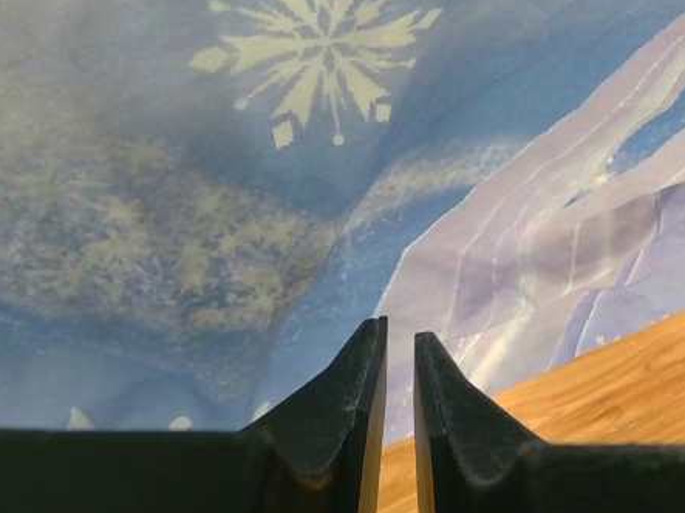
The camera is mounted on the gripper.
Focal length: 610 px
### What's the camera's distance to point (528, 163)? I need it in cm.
19.7

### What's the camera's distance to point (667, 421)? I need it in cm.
27.2

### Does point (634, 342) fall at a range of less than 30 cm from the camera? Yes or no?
Yes.

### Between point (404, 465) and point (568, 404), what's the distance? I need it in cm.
7.6

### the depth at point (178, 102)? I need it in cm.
17.1

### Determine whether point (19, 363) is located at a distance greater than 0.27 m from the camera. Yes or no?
No.

